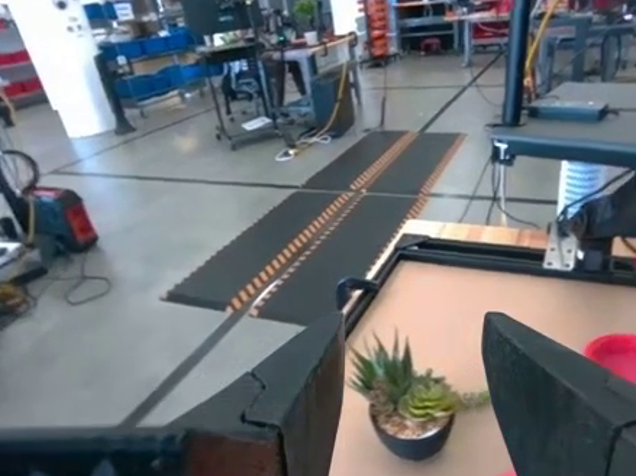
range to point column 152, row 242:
11.0 feet.
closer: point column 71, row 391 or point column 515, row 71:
Point column 515, row 71.
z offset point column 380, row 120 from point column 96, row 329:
8.6 feet.
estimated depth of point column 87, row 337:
8.3 feet.
